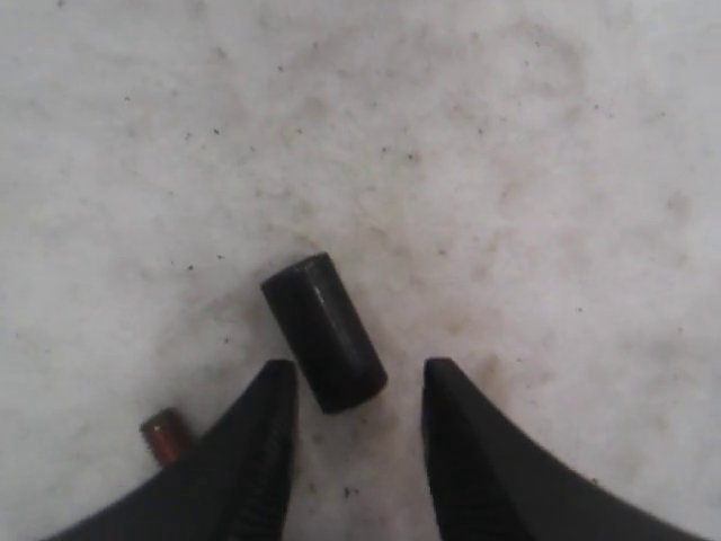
> wondering how long the black sleeve is
(A) 18 millimetres (B) 35 millimetres (C) 4 millimetres (D) 9 millimetres
(B)
> open gripper how much for the black sleeve?
(A) 70 millimetres (B) 17 millimetres (C) 141 millimetres (D) 34 millimetres
(B)
